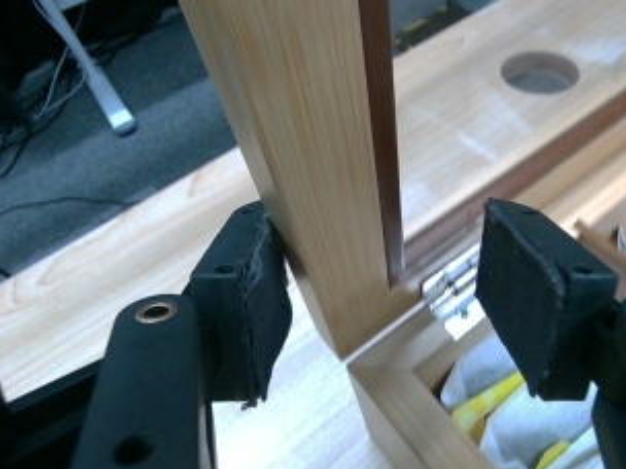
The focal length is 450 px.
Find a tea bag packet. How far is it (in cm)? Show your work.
Pixel: (532, 422)
Endpoints: (513, 393), (558, 441)
Size in pixels = √((558 - 513)² + (441 - 393)²) = 66 px
Real size ≈ 1.9 cm
Depth = focal length · real size / size in pixels = 450 · 1.9 / 66 = 13.0 cm
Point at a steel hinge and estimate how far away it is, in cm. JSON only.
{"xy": [449, 286], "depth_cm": 12.5}
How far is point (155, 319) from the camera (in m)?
0.07
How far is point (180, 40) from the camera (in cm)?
171.8
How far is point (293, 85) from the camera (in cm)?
6.5
